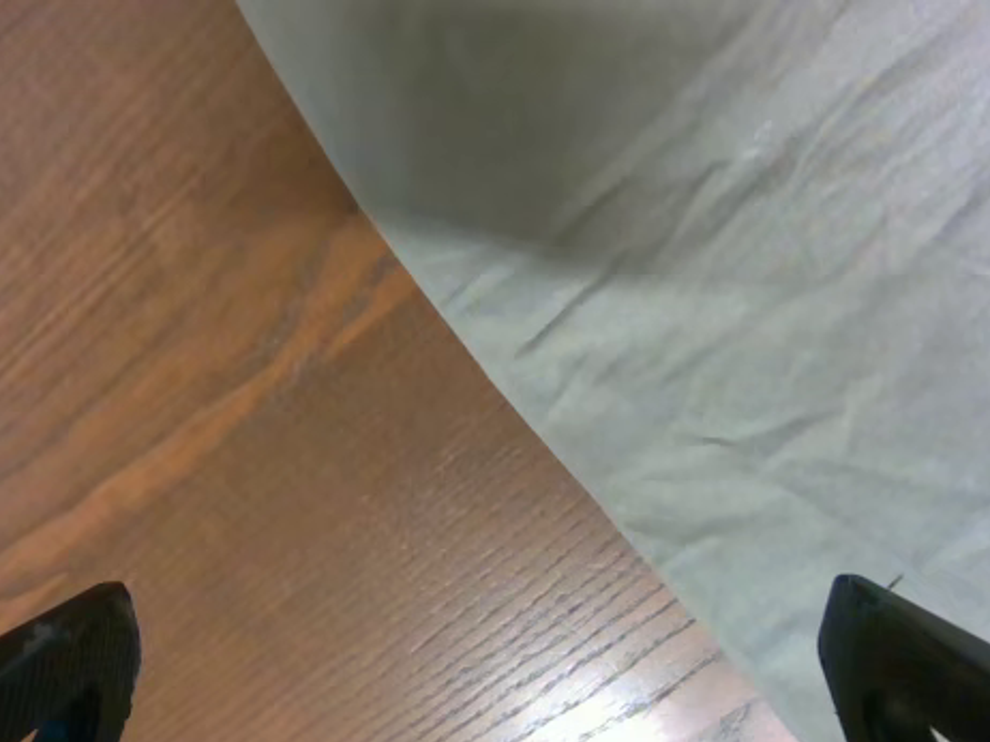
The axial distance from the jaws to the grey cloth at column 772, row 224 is 14.0 centimetres.
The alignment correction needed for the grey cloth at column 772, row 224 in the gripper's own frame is 8.9 centimetres right and 2.8 centimetres up.
